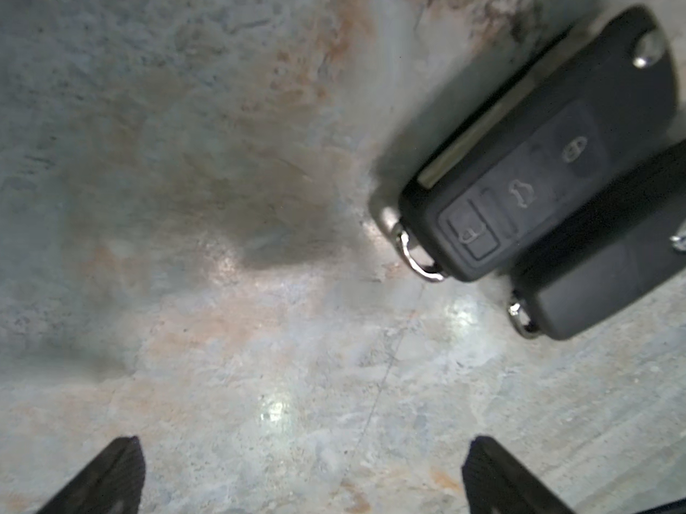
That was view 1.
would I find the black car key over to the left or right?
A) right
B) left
A) right
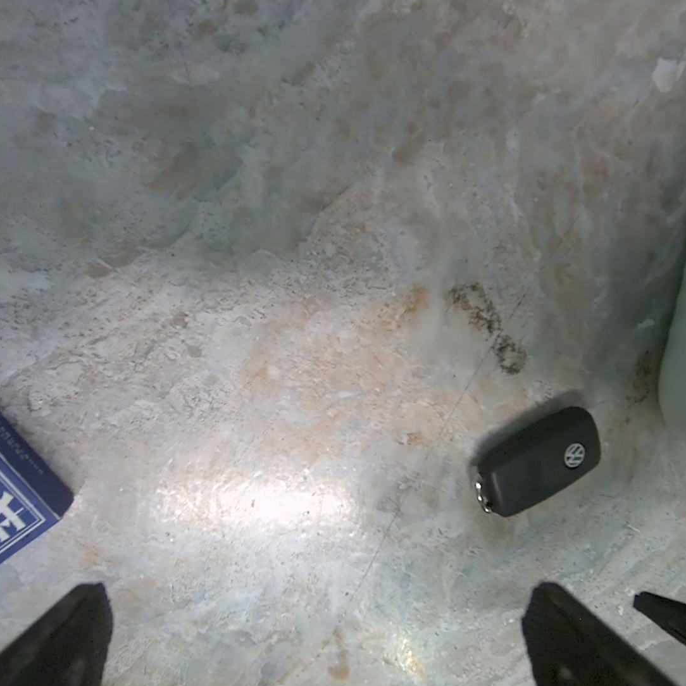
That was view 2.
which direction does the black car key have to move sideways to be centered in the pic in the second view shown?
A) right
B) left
B) left
